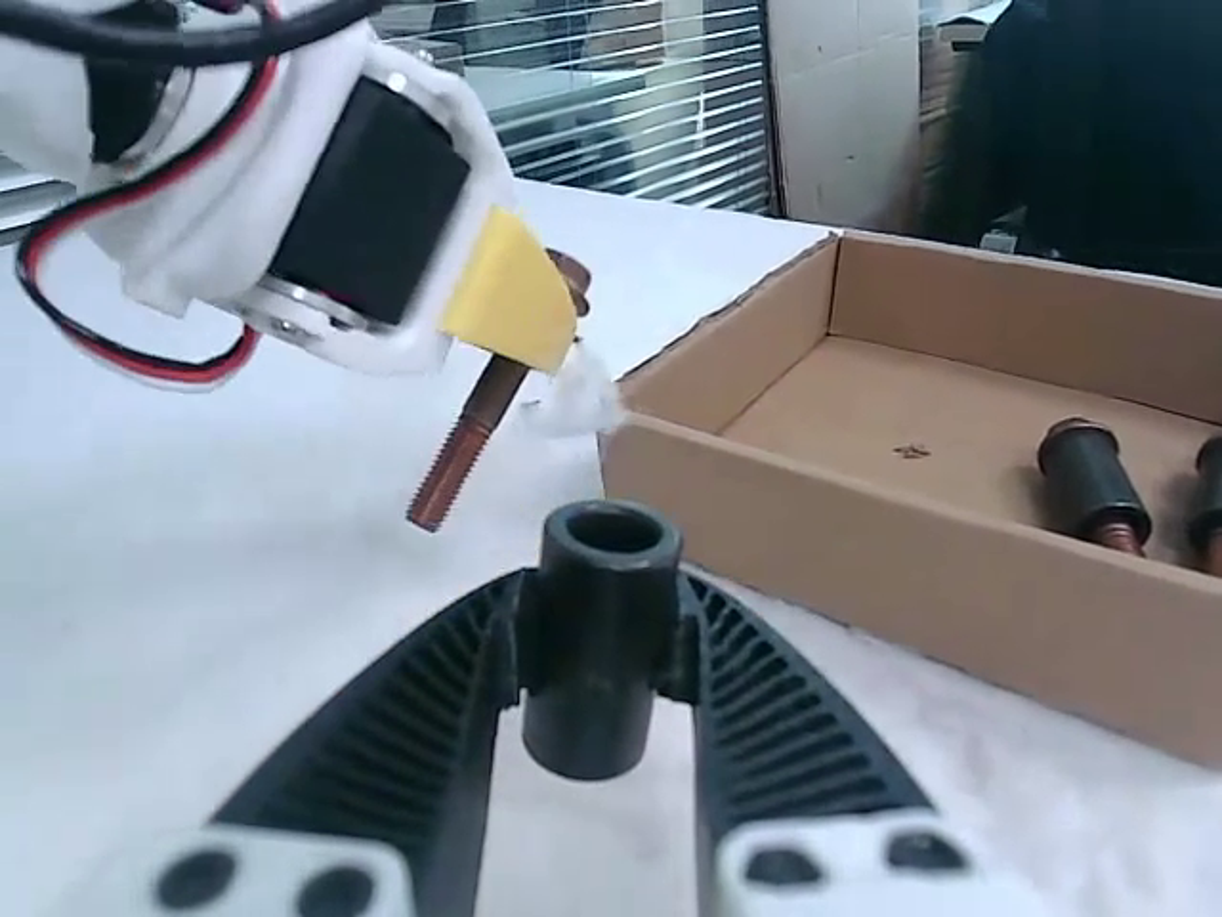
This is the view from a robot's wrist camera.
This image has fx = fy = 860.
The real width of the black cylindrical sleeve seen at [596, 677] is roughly 20 millimeters.
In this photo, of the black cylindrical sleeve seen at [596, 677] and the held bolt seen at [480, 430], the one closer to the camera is the black cylindrical sleeve.
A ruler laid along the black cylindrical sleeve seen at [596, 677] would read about 40 millimeters.
